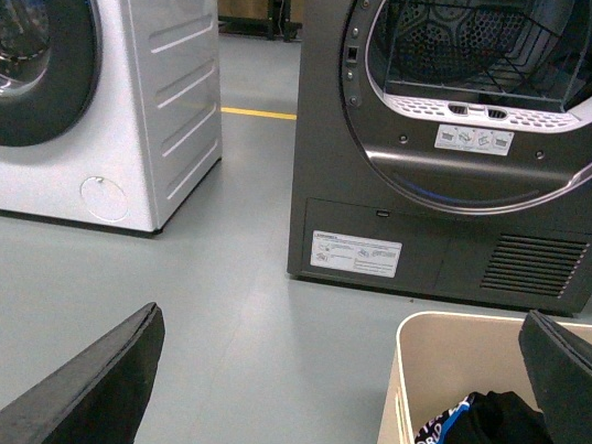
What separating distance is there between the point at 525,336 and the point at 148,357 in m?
0.083

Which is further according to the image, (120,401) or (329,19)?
(329,19)

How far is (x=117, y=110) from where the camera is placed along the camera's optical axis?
0.929 m

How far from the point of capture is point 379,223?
0.865 m

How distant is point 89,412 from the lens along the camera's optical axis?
70 millimetres

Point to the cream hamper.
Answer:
(395, 410)

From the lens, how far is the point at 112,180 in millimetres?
1013

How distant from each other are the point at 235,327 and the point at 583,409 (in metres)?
0.796

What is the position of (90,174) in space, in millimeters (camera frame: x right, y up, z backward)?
(-471, 109, -1014)

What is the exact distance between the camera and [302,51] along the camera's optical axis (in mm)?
735

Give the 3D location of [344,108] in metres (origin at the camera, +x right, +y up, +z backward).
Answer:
(0.085, 0.199, -0.781)

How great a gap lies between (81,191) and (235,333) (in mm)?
532

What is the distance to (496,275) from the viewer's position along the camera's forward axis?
882 millimetres

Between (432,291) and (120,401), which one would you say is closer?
(120,401)

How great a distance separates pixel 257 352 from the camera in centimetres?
78.4

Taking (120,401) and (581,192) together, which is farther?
(581,192)

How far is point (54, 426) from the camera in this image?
0.203ft

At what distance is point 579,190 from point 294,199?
51.4 cm
